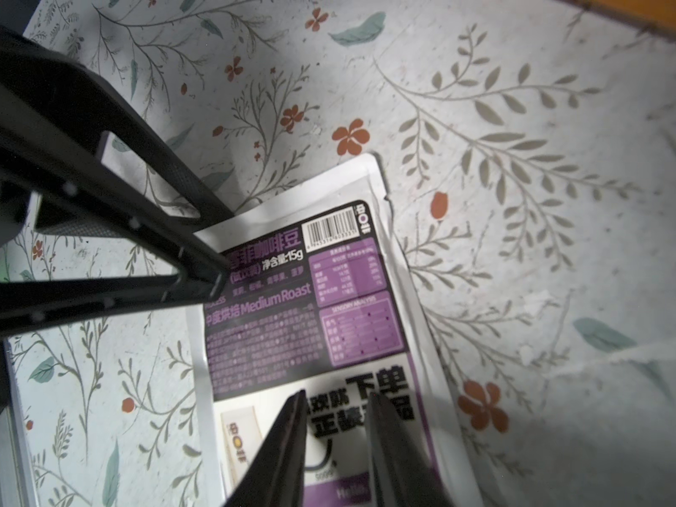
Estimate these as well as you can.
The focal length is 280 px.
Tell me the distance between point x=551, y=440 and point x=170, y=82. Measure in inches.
9.7 in
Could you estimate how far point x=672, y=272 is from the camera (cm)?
7.4 cm
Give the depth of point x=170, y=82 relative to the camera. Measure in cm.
18.0 cm
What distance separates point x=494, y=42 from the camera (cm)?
10.2 cm
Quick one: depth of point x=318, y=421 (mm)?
102 mm
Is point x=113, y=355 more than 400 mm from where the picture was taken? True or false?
false
